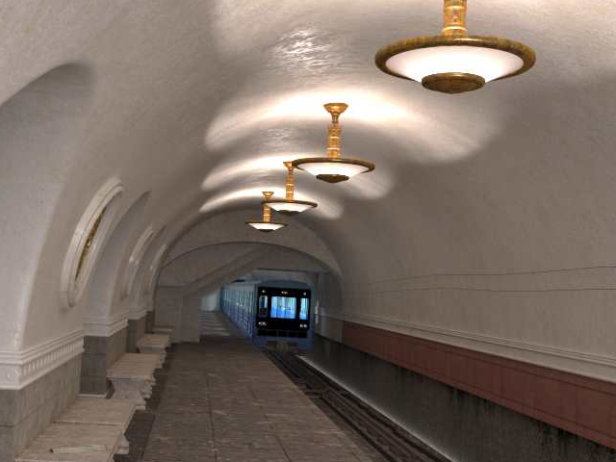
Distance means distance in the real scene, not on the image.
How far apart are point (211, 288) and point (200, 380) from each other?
1104 cm

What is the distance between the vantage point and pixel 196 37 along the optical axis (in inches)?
224

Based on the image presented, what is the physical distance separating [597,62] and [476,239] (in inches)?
236

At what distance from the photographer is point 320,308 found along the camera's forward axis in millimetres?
30064

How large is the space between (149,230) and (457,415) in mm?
6054

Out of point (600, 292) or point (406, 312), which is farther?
point (406, 312)

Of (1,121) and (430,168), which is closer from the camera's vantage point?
(1,121)

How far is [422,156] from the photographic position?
38.6ft

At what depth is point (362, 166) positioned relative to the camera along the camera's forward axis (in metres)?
10.1

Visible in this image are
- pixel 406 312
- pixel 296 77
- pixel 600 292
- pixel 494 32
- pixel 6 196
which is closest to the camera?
pixel 6 196

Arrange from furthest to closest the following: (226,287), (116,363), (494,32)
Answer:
(226,287)
(116,363)
(494,32)

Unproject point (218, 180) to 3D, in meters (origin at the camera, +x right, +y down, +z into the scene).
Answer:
(-1.64, -0.92, 15.47)

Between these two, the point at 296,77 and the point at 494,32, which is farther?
the point at 296,77

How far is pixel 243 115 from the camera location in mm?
9856

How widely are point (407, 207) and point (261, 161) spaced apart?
263 centimetres

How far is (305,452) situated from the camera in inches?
369

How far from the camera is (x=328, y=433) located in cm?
1077

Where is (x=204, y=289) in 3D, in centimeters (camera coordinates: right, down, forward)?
(-325, 182, 2669)

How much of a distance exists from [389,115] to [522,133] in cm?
205

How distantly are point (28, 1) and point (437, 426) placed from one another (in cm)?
1386

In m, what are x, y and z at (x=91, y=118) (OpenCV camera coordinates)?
(-1.34, -0.69, 5.20)

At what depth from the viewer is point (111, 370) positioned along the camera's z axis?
11.8 m

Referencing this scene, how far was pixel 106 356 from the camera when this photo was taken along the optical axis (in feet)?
38.0
